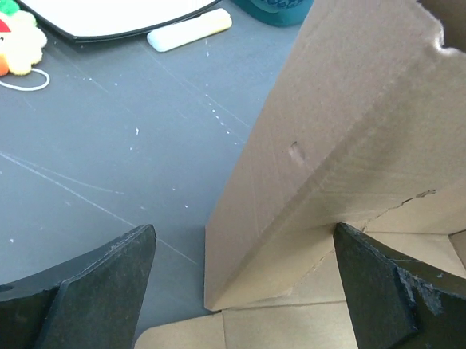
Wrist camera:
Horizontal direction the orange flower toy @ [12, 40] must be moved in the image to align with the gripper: right.
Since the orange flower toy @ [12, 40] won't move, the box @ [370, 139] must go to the left in the image to meet it.
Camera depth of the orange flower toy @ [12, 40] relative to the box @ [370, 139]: farther.
